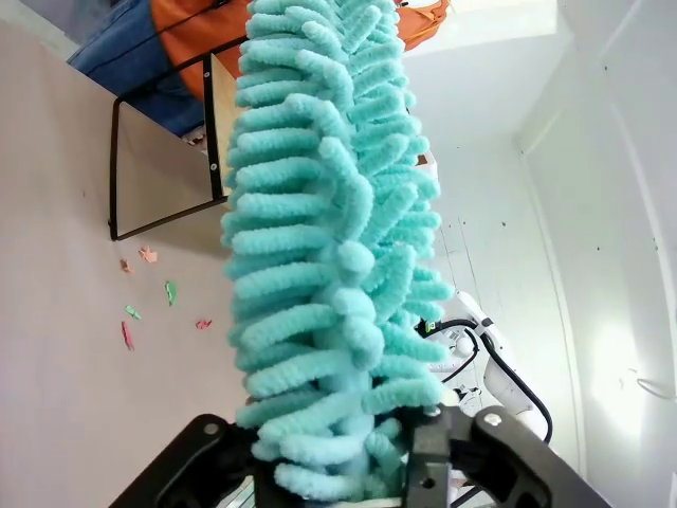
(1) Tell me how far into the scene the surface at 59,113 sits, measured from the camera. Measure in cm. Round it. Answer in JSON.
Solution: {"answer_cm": 32}
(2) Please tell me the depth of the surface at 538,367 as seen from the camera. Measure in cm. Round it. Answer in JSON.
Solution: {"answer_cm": 337}
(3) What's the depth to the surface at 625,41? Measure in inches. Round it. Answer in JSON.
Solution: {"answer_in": 57}
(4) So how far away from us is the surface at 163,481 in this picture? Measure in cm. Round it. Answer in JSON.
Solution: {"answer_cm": 7}
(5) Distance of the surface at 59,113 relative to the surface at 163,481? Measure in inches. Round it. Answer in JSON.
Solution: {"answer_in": 17}
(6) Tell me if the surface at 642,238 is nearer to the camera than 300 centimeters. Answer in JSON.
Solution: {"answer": true}
